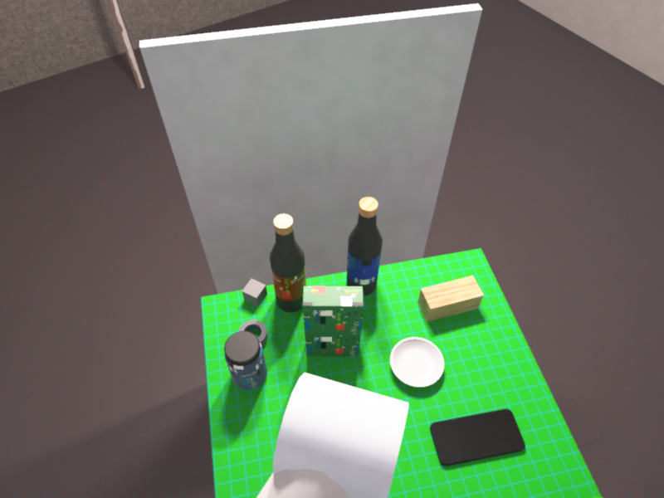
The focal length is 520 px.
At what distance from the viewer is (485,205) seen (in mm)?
2366

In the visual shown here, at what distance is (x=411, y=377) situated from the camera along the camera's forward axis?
904 millimetres

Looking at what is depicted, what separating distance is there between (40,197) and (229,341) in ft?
6.520

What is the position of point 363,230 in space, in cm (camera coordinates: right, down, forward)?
(5.2, -3.1, 87.4)

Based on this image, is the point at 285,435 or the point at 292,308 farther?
the point at 292,308

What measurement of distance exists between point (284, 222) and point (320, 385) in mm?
345

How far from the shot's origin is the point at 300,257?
87.8cm

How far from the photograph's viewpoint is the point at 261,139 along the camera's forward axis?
3.464 feet

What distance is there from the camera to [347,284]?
1.014 m

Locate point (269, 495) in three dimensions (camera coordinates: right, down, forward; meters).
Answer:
(-0.060, 0.238, 0.503)

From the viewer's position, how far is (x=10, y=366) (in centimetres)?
188.4

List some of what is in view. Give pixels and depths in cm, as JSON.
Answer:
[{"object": "bowl", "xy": [417, 362], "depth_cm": 92.1}, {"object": "bottle", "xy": [364, 248], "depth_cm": 89.4}, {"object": "block", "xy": [255, 292], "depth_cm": 97.4}, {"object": "jar", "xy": [246, 360], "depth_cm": 81.0}]

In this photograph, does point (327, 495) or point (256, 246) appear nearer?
point (327, 495)

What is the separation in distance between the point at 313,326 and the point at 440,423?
0.261 m

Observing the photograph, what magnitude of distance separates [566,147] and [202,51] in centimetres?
221.9

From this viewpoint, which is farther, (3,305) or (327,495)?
(3,305)

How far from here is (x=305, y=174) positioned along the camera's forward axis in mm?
1160

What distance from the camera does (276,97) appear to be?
985 millimetres
